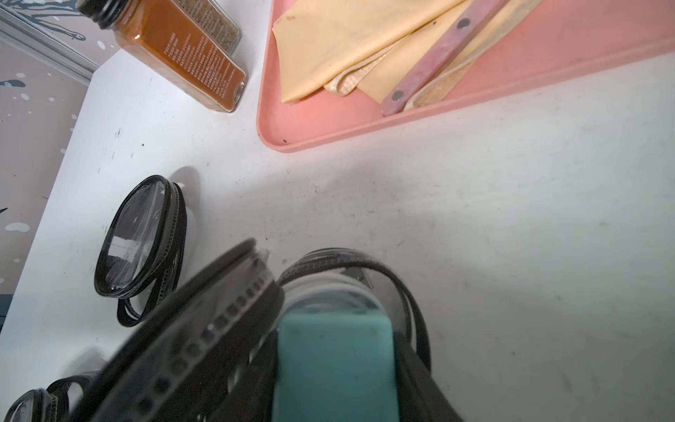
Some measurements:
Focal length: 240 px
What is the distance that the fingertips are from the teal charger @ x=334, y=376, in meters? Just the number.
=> 0.021
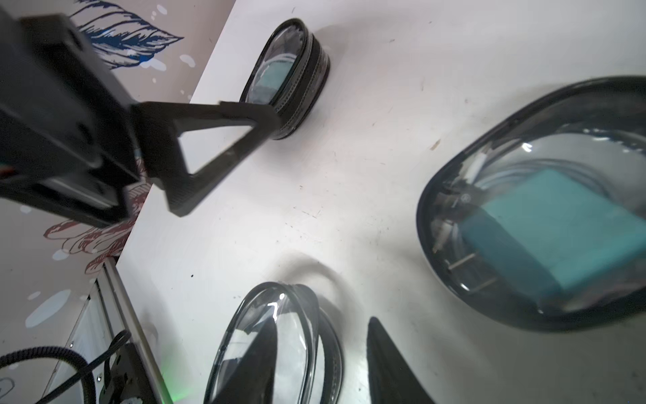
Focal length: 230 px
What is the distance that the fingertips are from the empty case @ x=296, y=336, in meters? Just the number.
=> 0.051
